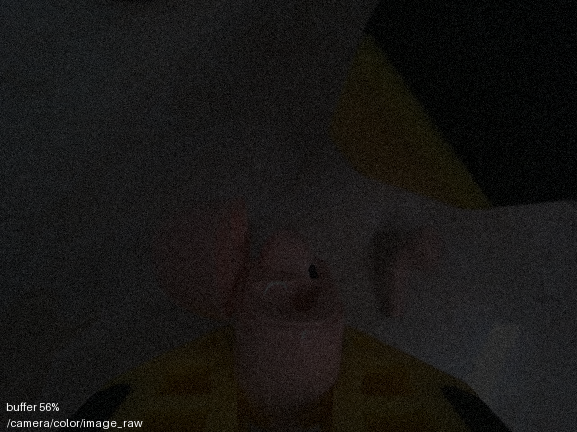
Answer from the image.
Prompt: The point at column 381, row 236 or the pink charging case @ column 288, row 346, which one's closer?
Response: The pink charging case @ column 288, row 346 is closest.

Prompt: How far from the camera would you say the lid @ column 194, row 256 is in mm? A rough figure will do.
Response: The camera is 61 mm from the lid @ column 194, row 256.

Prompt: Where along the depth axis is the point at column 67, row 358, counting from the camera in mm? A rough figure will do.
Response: 111 mm.

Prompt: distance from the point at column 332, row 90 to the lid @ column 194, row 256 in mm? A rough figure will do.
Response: Just about 118 mm.

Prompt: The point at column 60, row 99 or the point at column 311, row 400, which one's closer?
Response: The nearer one is the point at column 311, row 400.

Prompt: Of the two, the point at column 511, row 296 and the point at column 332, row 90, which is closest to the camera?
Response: It looks like the point at column 511, row 296 is nearer.

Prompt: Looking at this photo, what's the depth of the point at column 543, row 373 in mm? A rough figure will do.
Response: Roughly 118 mm.

